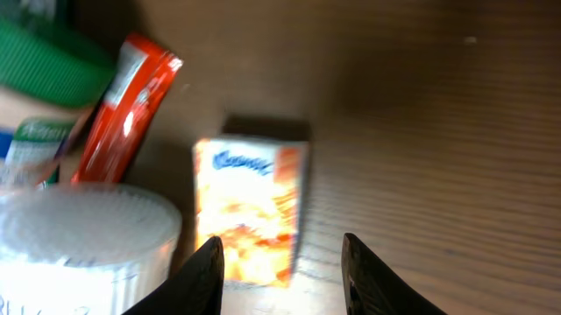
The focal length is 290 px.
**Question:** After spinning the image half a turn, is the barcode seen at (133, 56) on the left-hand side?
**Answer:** no

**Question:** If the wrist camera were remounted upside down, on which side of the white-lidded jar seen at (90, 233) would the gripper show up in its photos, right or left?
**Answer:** left

